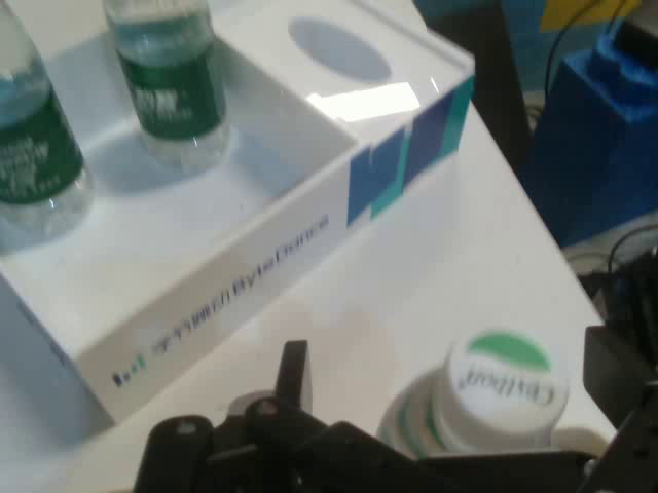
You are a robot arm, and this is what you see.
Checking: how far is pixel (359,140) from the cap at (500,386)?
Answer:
23.0 cm
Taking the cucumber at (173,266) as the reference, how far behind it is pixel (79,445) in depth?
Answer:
cucumber not visible
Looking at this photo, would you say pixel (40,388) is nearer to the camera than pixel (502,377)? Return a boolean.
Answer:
false
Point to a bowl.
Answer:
not found
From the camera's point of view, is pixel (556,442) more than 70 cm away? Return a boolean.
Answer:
false
